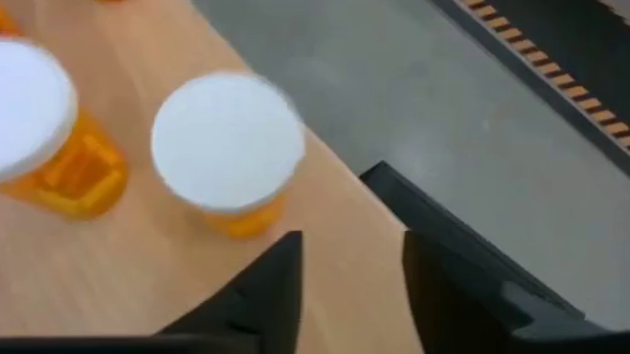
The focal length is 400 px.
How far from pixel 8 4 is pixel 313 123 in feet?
3.68

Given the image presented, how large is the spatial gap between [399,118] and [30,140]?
51.20 inches

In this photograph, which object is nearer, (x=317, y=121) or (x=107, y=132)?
(x=107, y=132)

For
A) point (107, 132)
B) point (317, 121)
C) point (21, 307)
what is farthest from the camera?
point (317, 121)

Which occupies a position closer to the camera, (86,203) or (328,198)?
(86,203)

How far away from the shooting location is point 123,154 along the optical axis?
0.18m

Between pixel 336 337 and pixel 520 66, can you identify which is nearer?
pixel 336 337

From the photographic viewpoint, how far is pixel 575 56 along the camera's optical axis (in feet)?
4.96

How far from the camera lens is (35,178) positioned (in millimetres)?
125

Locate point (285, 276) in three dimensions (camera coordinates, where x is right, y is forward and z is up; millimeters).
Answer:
(-6, 76, -19)

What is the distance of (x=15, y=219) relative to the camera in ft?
0.56

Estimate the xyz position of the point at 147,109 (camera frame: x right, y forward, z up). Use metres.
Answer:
(-0.079, 0.192, 0.032)

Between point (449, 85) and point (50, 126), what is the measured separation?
1442 mm

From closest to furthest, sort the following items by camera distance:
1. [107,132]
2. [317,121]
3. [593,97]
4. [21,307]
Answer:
[21,307], [107,132], [317,121], [593,97]

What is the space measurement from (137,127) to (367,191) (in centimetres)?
11.1

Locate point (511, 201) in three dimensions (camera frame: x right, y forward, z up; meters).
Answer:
(0.641, 1.292, -0.081)

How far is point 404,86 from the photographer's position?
4.572 ft

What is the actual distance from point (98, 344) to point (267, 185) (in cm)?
7.8

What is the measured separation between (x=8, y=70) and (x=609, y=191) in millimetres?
1644

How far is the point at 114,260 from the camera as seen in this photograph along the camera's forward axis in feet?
0.55

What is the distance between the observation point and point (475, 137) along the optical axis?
1356 millimetres

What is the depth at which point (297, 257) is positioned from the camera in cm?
8.9

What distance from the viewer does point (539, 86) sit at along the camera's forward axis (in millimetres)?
1452
